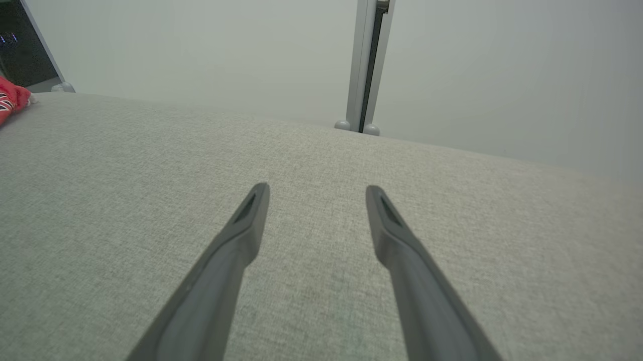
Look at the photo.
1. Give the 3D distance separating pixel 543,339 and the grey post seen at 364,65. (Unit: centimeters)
51.0 centimeters
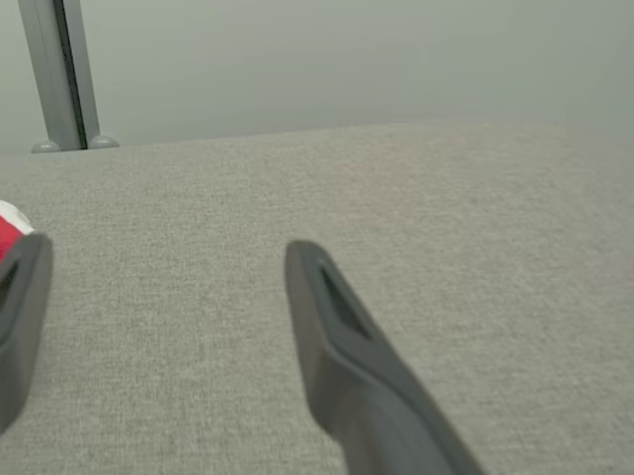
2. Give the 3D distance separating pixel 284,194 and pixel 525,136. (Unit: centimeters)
18.1 centimeters
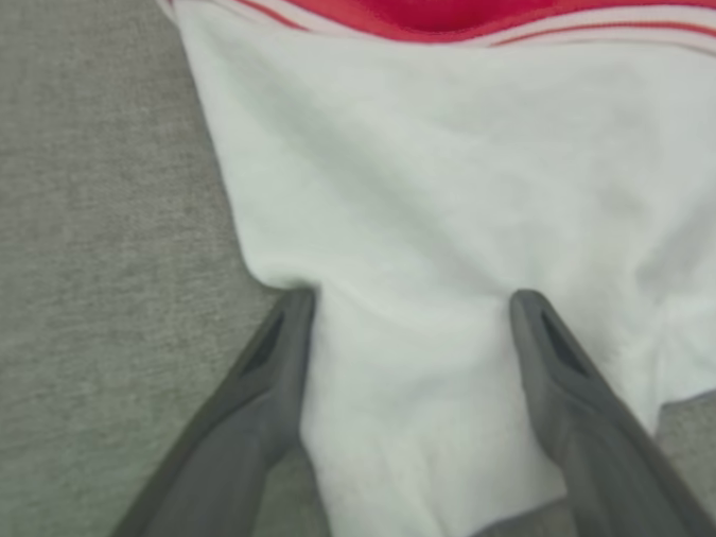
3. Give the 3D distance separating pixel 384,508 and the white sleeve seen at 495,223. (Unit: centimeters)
5.5 centimeters
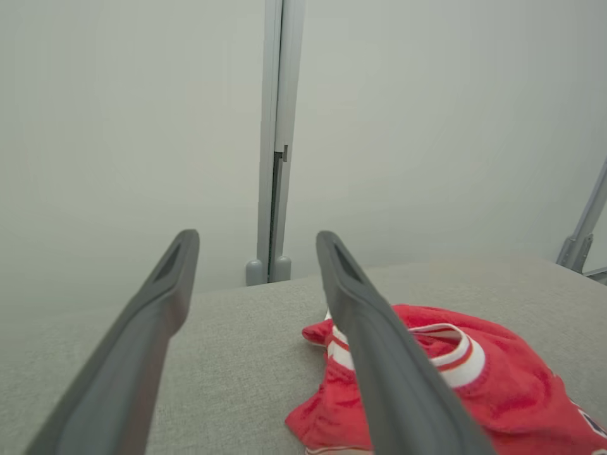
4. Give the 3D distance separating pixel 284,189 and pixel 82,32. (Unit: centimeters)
44.3 centimeters
